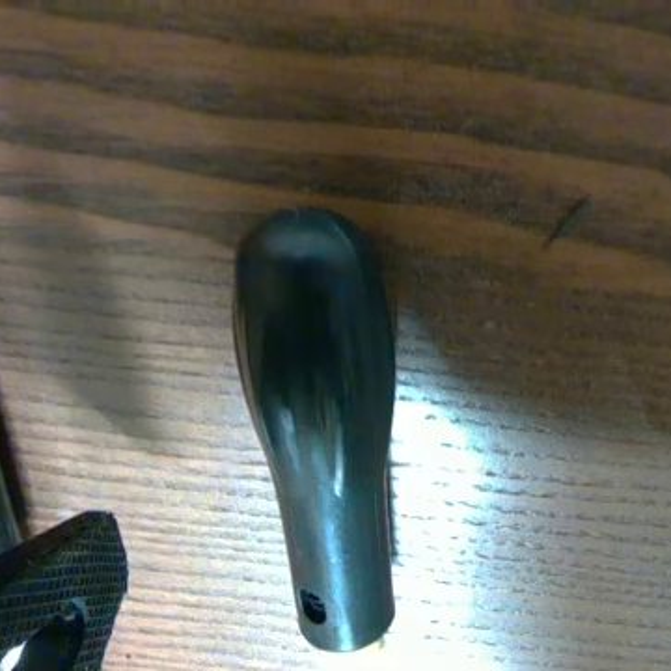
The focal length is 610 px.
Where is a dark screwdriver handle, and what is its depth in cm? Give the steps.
Pixel: (317, 448)
Edges: (257, 436), (390, 423)
Size in the image = √((390 − 257)² + (436 − 423)²) = 134 px
Physical size ≈ 2.1 cm
Depth = focal length × physical size ÷ size in the image = 610 × 2.1 ÷ 134 = 9.6 cm
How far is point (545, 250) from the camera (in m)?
0.099
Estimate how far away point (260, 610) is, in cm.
12.7
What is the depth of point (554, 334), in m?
0.104
